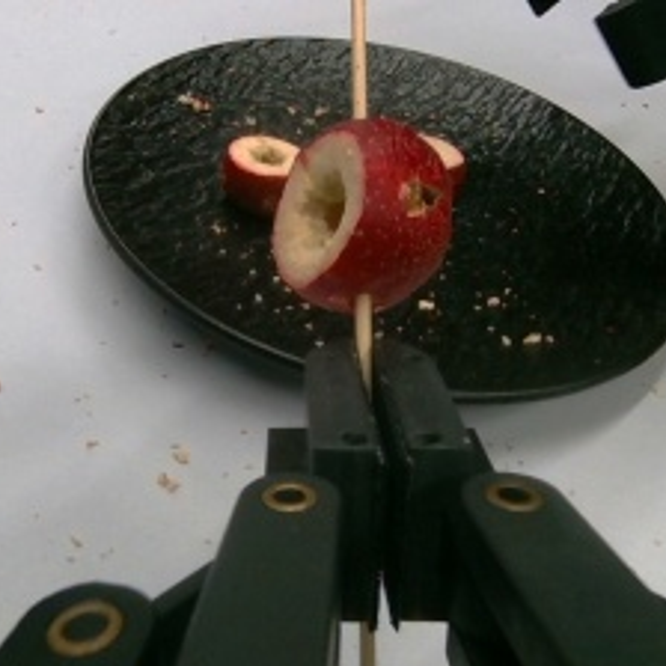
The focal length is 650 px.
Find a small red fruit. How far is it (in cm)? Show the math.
Position in the image: (361, 239)
Edges: (361, 120), (361, 292)
Size in the image = 292 − 120 = 172 px
Physical size ≈ 2.3 cm
Depth = focal length × physical size ÷ size in the image = 650 × 2.3 ÷ 172 = 8.7 cm
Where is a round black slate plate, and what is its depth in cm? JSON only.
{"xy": [548, 307], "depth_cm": 20.2}
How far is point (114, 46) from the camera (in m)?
0.310
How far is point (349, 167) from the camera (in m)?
0.084
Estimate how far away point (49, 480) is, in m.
0.153
